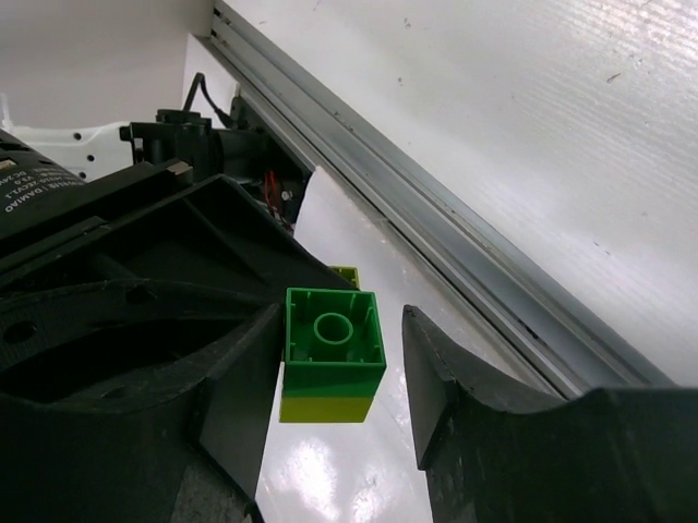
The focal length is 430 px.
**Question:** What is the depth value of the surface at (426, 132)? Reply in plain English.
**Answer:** Looking through the camera, the surface at (426, 132) is about 325 millimetres away.

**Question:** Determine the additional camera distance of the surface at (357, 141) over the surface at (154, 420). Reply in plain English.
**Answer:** The camera's distance to the surface at (357, 141) is greater than its distance to the surface at (154, 420) by 340 millimetres.

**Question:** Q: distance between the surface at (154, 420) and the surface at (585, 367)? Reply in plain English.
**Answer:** The surface at (154, 420) and the surface at (585, 367) sit about 274 millimetres from each other.

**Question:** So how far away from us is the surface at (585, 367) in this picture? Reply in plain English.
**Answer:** From where the picture was taken, the surface at (585, 367) is about 267 millimetres away.

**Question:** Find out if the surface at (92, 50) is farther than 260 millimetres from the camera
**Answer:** Yep

